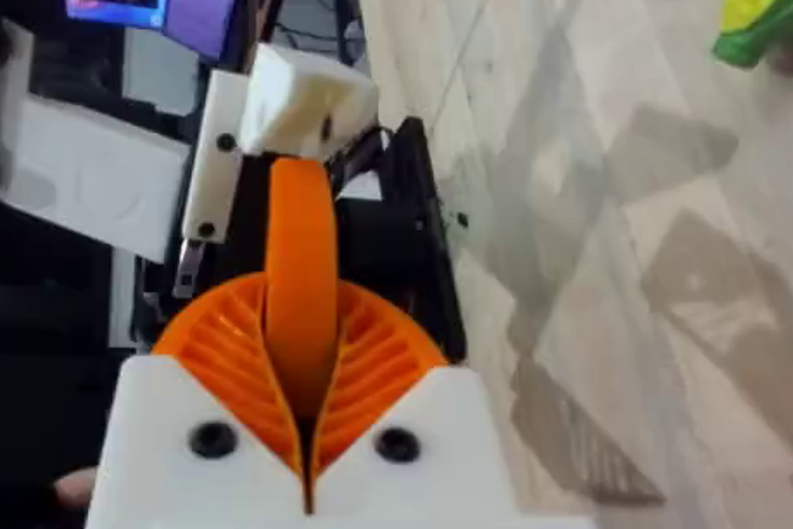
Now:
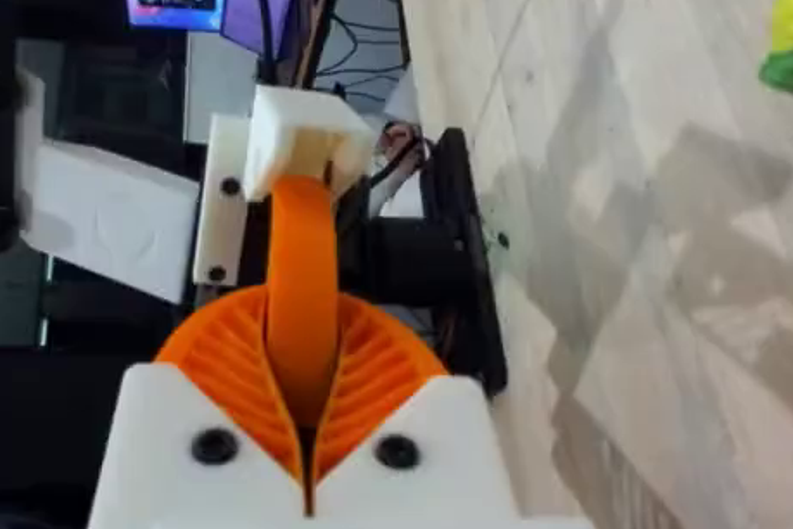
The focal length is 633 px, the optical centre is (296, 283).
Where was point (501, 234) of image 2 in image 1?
[461, 214]
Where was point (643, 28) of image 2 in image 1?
[599, 19]
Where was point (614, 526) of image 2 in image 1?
[572, 475]
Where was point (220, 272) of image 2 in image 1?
[209, 227]
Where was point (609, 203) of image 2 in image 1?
[567, 179]
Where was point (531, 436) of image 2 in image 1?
[490, 402]
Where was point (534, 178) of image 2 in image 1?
[493, 163]
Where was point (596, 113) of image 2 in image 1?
[555, 98]
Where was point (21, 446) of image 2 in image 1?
out of view
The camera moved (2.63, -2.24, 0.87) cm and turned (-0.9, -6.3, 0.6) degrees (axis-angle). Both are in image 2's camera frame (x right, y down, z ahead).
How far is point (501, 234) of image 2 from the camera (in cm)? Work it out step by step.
Same point in image 1: (461, 214)
Lens distortion: small
Corrected for the turn = (461, 214) rotated by (0.9, 6.3, -0.6) degrees = (537, 199)
Shift in x = 537 − 501 = 36 px
Pixels from centre = 537 − 296 = 241 px
Depth = (focal length × move right − pixels from centre × move ahead) ÷ shift = (633 × 2.63 − 241 × 0.87) ÷ 36 = (1664.79 − 209.67) ÷ 36 = 1455.12 ÷ 36 = 40.4 cm
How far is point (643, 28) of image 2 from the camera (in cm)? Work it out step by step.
Same point in image 1: (599, 19)
Lens distortion: small
Corrected for the turn = (599, 19) rotated by (0.9, 6.3, -0.6) degrees = (689, -13)
Shift in x = 689 − 643 = 46 px
Pixels from centre = 689 − 296 = 393 px
Depth = (focal length × move right − pixels from centre × move ahead) ÷ shift = (633 × 2.63 − 393 × 0.87) ÷ 46 = (1664.79 − 341.91) ÷ 46 = 1322.88 ÷ 46 = 28.8 cm
